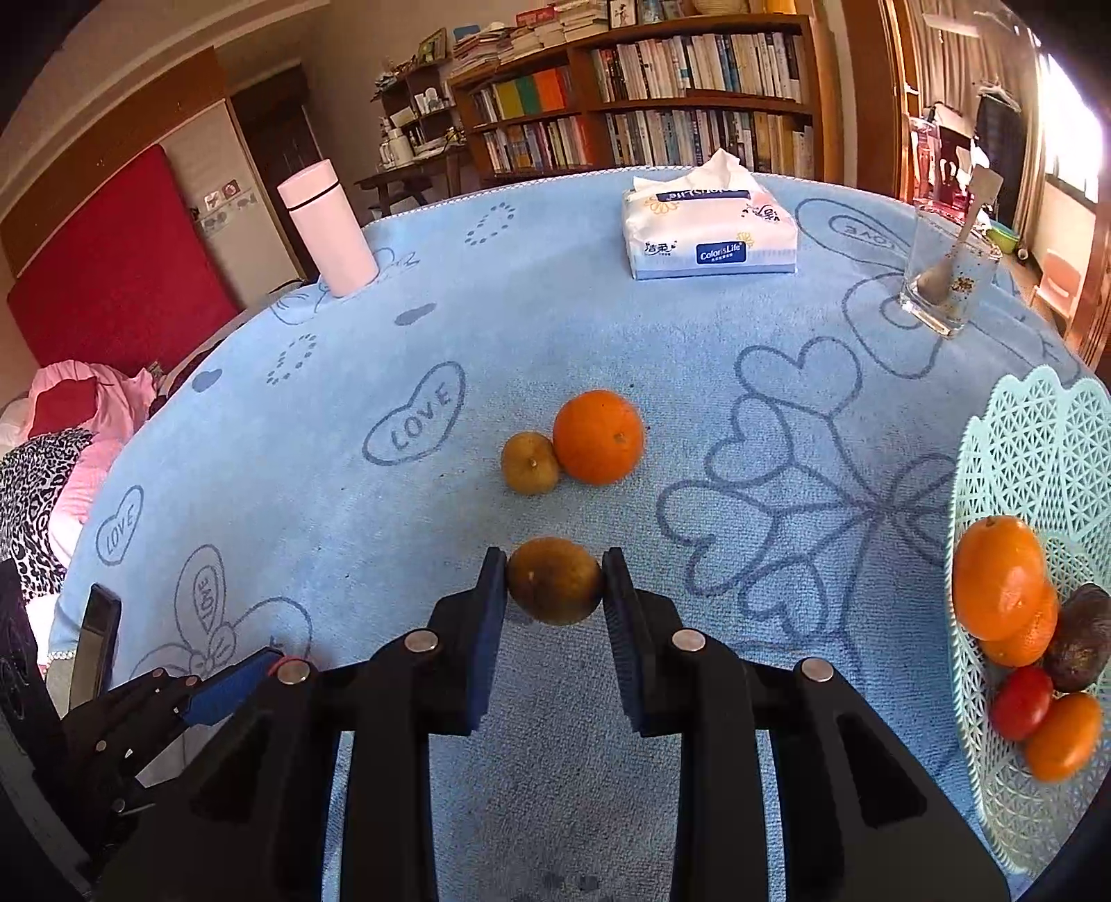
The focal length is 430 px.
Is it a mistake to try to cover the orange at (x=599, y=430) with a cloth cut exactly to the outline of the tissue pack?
No
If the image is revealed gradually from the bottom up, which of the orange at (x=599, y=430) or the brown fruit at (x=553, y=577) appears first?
The brown fruit
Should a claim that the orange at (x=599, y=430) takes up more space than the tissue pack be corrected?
Yes
